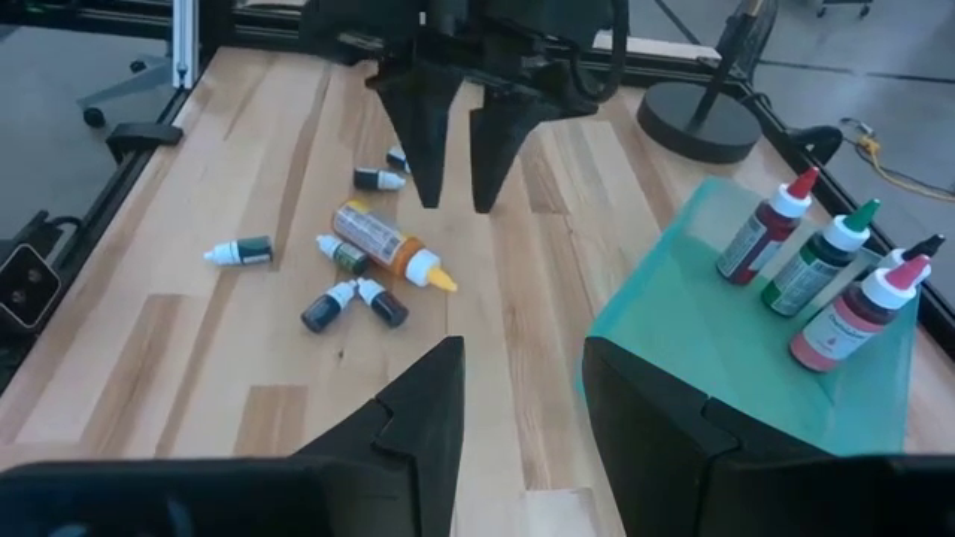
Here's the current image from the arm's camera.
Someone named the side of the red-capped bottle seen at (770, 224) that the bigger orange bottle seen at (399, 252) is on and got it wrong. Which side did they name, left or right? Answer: Right.
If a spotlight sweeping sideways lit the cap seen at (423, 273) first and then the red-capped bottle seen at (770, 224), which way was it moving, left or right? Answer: Right.
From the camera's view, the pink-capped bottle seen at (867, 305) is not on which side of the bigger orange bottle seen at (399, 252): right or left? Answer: Left.
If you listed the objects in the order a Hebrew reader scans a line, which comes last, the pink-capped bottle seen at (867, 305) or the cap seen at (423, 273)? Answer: The cap.
